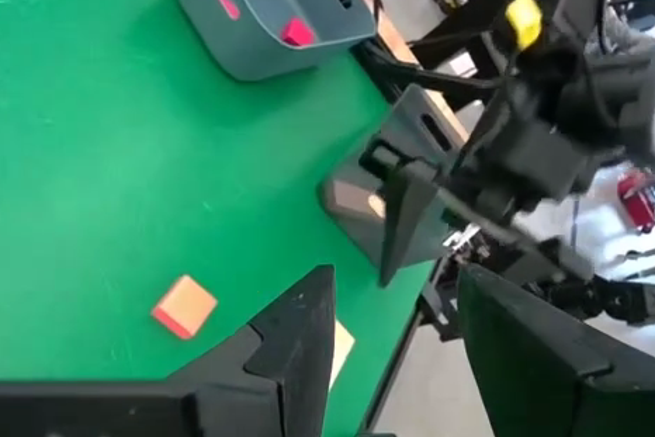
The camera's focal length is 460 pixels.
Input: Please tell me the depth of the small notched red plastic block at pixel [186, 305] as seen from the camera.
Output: The depth is 0.307 m.
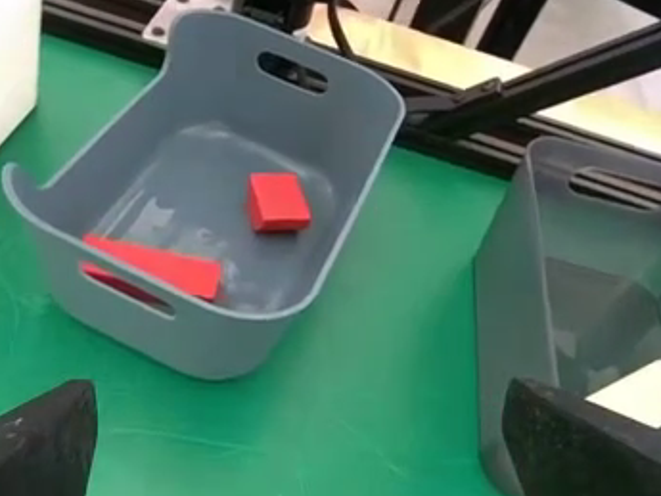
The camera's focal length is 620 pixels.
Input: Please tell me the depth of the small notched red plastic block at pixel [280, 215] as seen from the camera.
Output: The depth is 0.353 m.
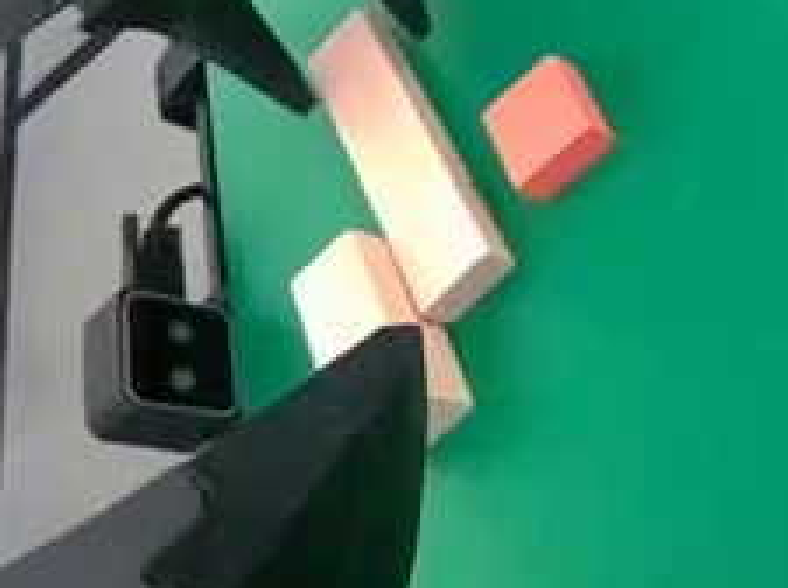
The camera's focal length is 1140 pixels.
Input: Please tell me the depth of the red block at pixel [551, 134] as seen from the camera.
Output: The depth is 0.328 m.
